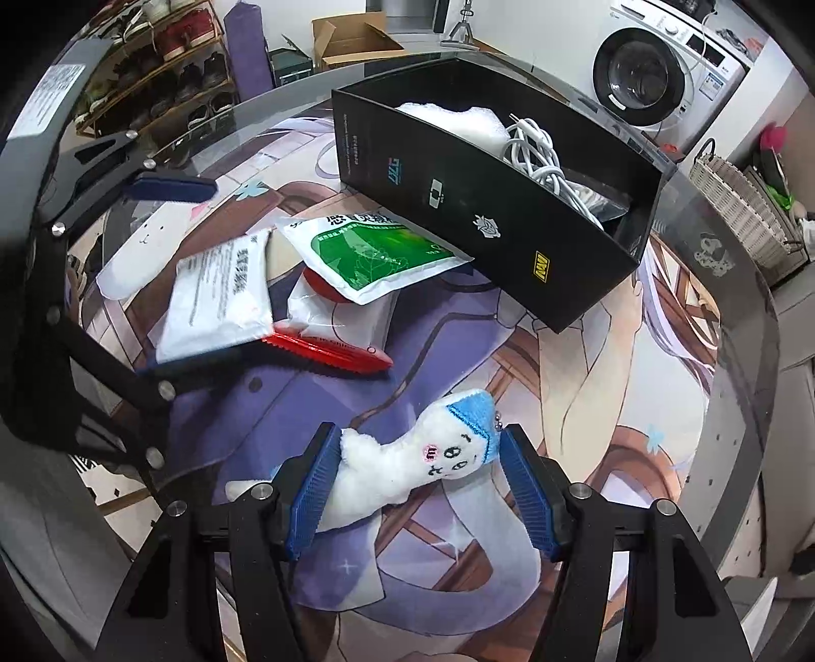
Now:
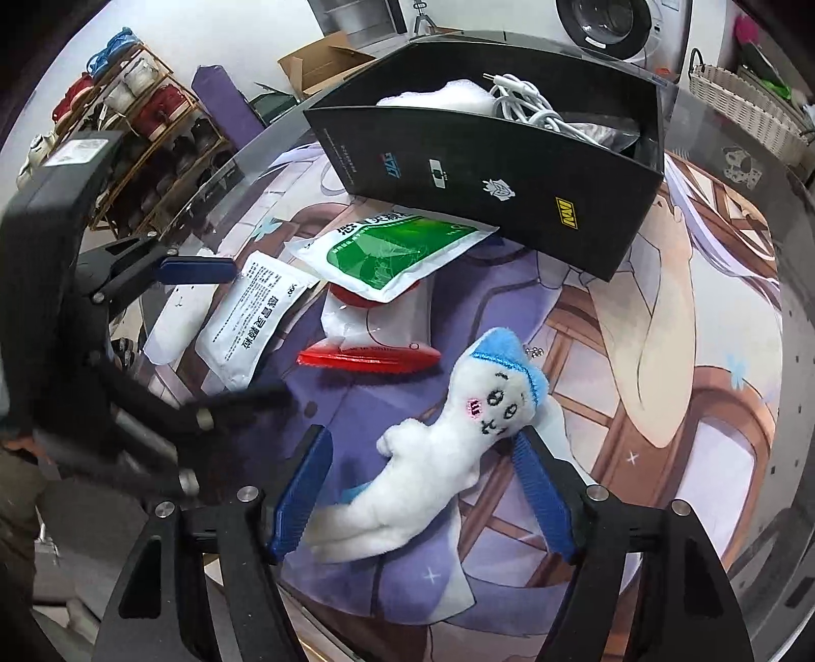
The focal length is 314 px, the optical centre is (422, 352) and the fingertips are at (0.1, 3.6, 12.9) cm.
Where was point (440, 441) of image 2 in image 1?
[389, 467]
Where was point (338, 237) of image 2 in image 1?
[326, 226]
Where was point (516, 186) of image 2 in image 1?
[503, 228]
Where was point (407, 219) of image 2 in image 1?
[392, 226]
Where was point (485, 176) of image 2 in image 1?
[479, 211]
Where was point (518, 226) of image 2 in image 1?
[492, 264]
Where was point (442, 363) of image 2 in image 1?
[391, 371]
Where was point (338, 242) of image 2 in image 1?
[325, 231]
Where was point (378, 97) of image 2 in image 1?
[404, 99]
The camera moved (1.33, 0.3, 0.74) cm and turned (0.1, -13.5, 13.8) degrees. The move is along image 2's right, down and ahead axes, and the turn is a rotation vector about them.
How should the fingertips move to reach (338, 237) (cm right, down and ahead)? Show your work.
In image 1: (326, 226)
Lens distortion: too large to triangulate
Depth by eye ≈ 13.3 cm
Right of the camera ≈ -3.9 cm
Down from the camera ≈ -5.3 cm
Offset = (right, down, depth) − fingertips = (-3.9, -5.3, 13.3) − (0.1, 3.6, 12.9) = (-4.0, -8.9, 0.4) cm
If I closed now, would that point be between the fingertips? no
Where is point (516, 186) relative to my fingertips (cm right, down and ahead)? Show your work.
In image 1: (503, 228)
Lens distortion: too large to triangulate
Depth by eye ≈ 11.6 cm
Right of the camera ≈ 4.0 cm
Down from the camera ≈ -7.1 cm
Offset = (right, down, depth) − fingertips = (4.0, -7.1, 11.6) − (0.1, 3.6, 12.9) = (3.9, -10.7, -1.3) cm
If I closed now, would that point be between the fingertips? no
